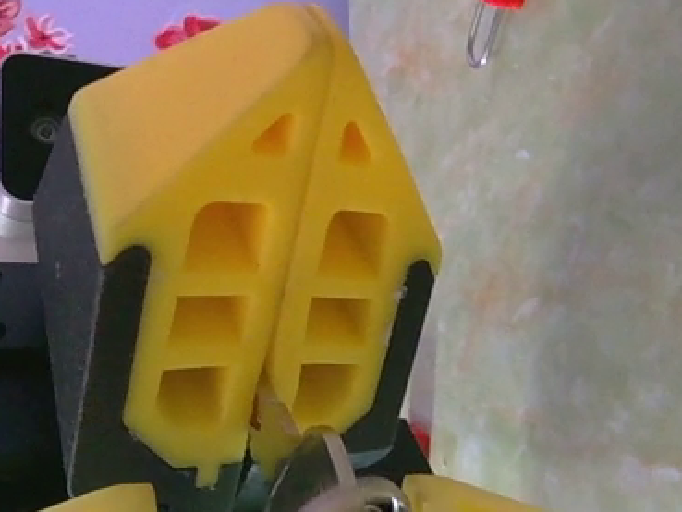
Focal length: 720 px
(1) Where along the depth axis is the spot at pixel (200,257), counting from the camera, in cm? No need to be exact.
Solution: ~9 centimeters
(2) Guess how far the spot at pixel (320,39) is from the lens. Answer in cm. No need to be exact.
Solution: ~9 centimeters
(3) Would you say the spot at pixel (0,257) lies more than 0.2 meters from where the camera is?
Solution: no
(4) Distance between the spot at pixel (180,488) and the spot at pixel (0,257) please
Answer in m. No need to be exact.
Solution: ~0.09 meters
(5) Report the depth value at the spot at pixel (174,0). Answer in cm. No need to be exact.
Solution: ~81 centimeters
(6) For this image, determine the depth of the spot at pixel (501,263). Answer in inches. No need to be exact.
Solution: ~17 inches
